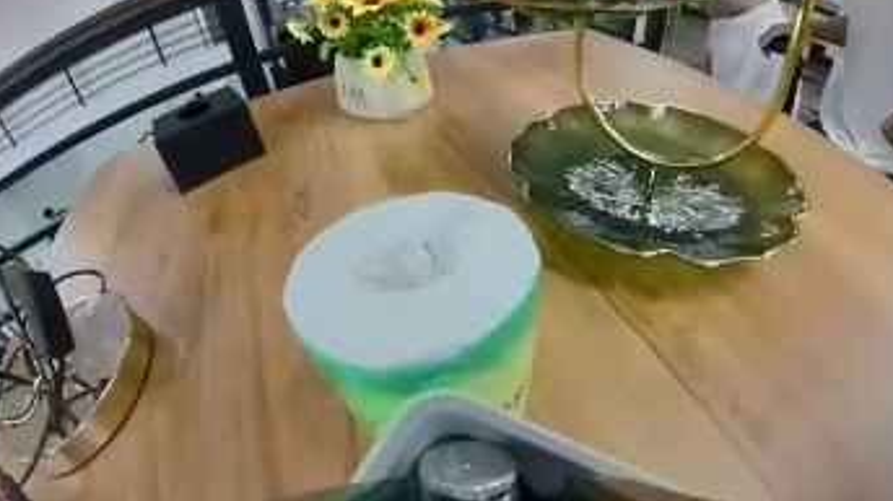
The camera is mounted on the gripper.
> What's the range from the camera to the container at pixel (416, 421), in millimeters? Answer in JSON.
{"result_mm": 121}
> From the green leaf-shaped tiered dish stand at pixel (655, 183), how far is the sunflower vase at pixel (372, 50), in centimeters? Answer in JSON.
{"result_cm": 31.4}
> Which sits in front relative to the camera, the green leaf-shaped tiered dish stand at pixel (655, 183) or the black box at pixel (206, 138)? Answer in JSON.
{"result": "green leaf-shaped tiered dish stand"}
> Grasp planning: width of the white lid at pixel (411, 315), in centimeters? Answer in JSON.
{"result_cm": 9.3}
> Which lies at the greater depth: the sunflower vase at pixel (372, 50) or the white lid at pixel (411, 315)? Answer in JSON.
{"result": "sunflower vase"}
